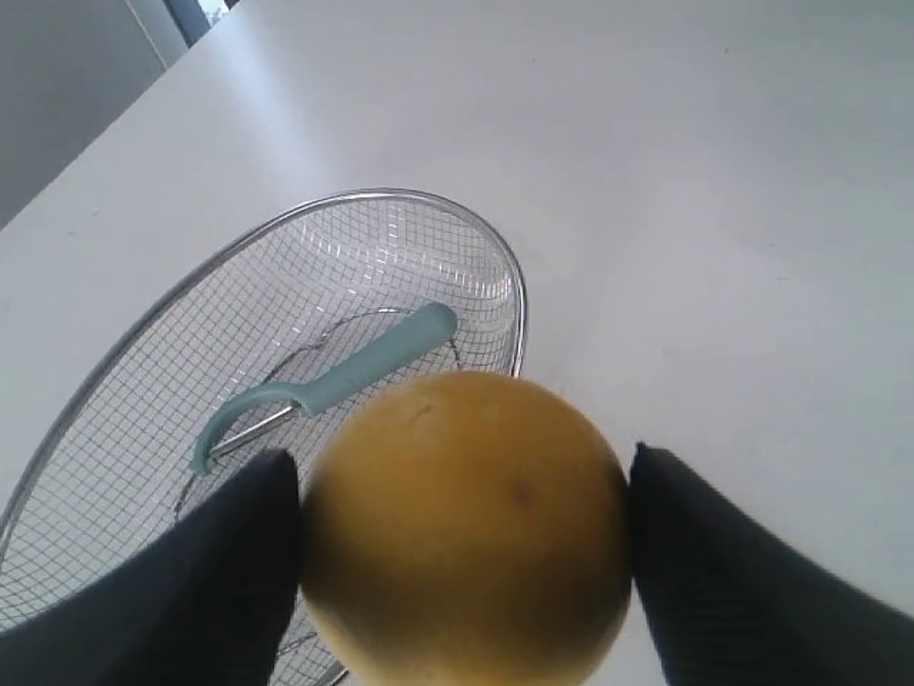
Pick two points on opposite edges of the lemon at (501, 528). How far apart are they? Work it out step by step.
Real size ~ 5.0 cm
Edges: (307, 528), (626, 528)
Size in pixels = 626 - 307 = 319 px
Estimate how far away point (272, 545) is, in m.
0.101
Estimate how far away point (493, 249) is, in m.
0.372
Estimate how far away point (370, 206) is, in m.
0.407
